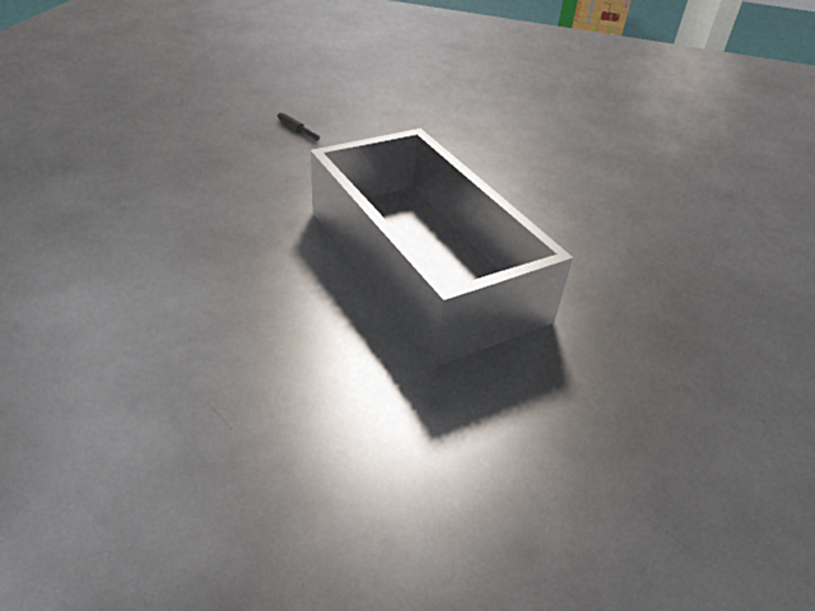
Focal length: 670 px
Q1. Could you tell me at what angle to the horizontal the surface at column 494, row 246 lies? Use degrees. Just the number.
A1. 90

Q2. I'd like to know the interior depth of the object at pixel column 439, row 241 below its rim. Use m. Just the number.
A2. 0.05

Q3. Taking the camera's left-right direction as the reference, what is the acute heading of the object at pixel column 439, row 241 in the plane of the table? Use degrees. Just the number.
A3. 61

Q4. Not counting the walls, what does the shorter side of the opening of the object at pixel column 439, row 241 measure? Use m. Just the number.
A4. 0.09

